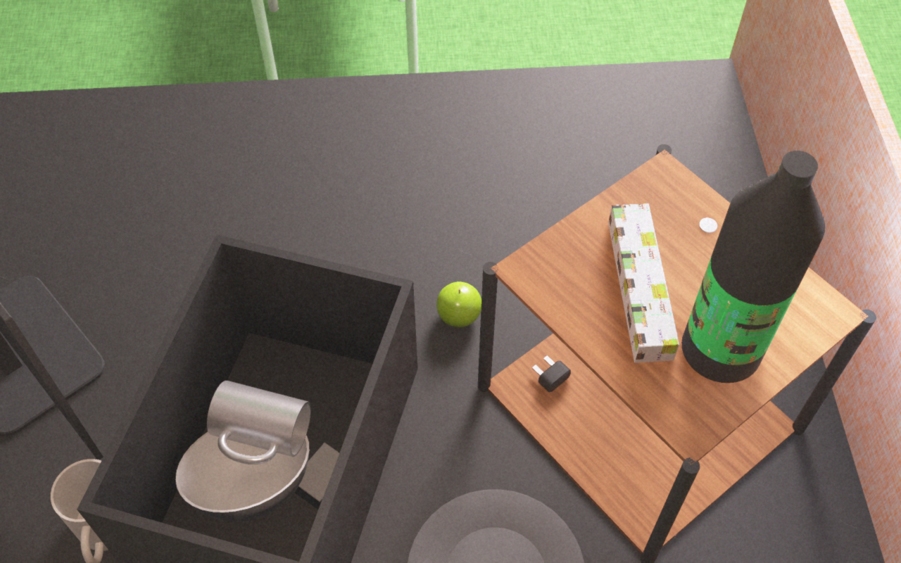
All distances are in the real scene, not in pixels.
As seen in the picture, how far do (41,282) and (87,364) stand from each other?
16.8cm

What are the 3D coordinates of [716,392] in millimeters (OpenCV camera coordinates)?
(285, 119, 1120)

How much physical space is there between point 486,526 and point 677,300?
0.388 meters

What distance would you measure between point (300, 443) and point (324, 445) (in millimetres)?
56

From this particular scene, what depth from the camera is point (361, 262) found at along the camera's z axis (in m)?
1.567

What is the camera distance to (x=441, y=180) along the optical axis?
165.5 centimetres

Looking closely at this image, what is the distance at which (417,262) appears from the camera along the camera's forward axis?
1.566 m

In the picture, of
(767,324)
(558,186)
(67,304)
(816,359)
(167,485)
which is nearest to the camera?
(767,324)

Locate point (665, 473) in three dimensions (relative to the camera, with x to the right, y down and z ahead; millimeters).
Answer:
(282, 252, 1369)

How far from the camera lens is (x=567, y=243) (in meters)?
1.231

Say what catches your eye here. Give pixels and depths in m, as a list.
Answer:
- bottle (754, 271): 0.959 m
- charger (552, 374): 1.426 m

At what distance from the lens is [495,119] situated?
5.668ft

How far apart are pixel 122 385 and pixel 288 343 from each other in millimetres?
236

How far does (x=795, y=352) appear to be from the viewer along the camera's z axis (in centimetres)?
114.8

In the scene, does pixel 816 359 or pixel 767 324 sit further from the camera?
pixel 816 359

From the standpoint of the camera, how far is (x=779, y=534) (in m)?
1.331

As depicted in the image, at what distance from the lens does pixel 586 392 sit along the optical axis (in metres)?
1.437

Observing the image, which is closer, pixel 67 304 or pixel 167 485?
pixel 167 485
